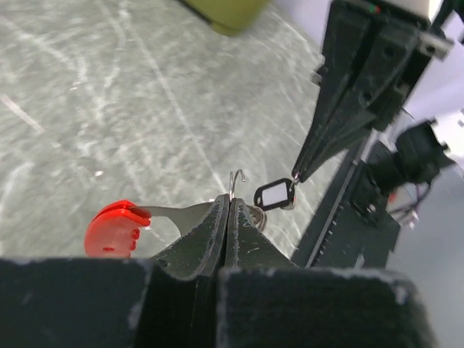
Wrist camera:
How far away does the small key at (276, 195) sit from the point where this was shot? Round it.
around 27 centimetres
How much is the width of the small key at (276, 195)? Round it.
around 2 centimetres
